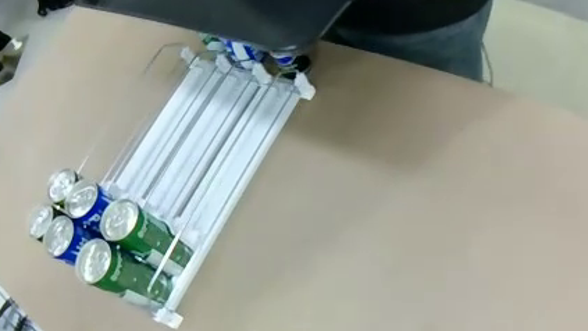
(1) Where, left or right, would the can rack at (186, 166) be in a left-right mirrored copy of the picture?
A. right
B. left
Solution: A. right
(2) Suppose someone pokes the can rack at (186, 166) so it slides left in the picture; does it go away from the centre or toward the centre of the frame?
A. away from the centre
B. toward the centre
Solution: A. away from the centre
